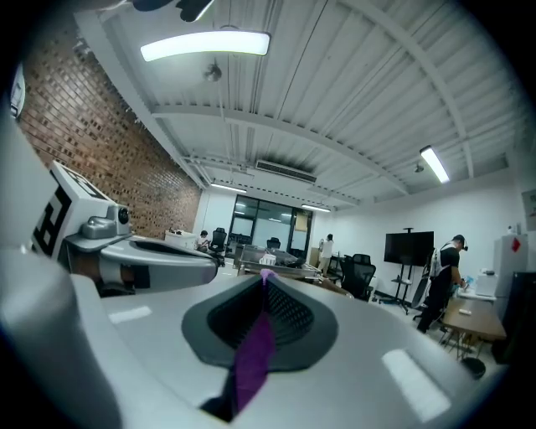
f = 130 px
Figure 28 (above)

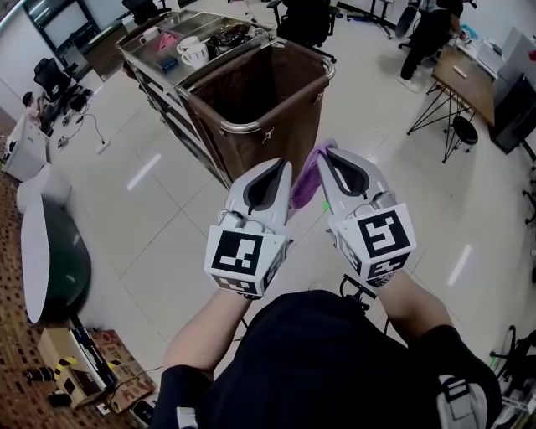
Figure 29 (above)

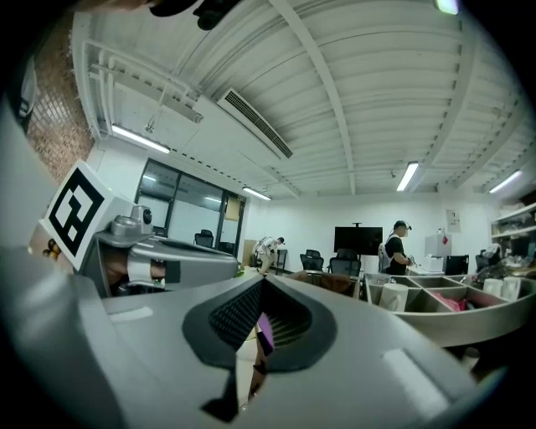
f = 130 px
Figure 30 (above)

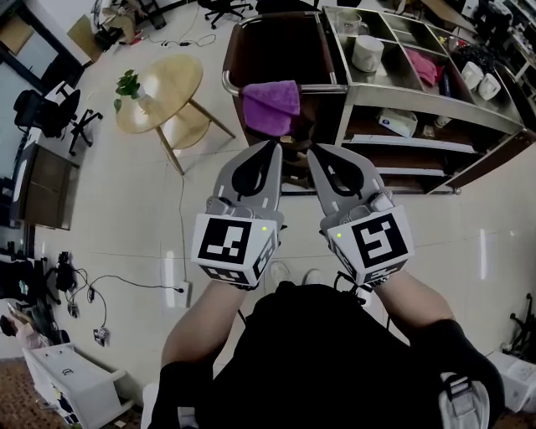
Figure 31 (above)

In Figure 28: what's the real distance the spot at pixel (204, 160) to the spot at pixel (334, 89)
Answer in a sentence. The estimated distance from the spot at pixel (334, 89) to the spot at pixel (204, 160) is 3.19 m.
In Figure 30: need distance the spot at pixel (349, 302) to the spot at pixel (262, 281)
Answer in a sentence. Taking depth into account, the spot at pixel (349, 302) and the spot at pixel (262, 281) are 0.07 m apart.
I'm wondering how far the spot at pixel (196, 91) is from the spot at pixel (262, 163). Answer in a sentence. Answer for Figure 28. The 3D distance between the spot at pixel (262, 163) and the spot at pixel (196, 91) comes to 1.98 m.
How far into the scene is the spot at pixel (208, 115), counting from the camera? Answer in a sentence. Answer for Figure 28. The camera is separated from the spot at pixel (208, 115) by 1.68 m.
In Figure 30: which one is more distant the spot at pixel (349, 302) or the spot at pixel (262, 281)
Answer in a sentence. Depth comparison of the spot at pixel (349, 302) and the spot at pixel (262, 281): the farther is the spot at pixel (262, 281).
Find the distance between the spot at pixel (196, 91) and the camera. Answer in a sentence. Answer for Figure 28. Seen from the camera, the spot at pixel (196, 91) lies at a depth of 1.41 m.
